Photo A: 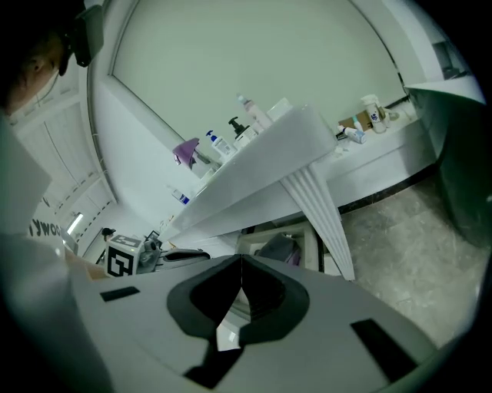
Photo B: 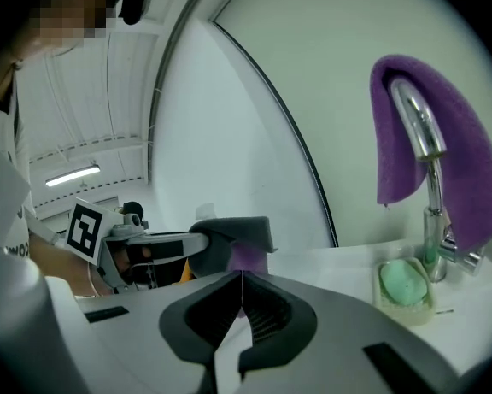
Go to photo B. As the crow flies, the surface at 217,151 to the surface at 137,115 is 203.8 cm.
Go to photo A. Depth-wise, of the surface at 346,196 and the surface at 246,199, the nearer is the surface at 246,199.
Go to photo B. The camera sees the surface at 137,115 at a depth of 142.6 cm.
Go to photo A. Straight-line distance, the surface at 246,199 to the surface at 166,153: 91.7 cm.
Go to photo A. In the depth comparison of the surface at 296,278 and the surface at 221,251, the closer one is the surface at 296,278.
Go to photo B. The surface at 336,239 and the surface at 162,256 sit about 51.2 cm from each other.
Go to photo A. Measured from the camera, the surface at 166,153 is 77.5 cm away.
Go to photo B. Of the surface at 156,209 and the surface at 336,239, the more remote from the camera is the surface at 156,209.
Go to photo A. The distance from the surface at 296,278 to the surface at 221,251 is 44.6 cm.
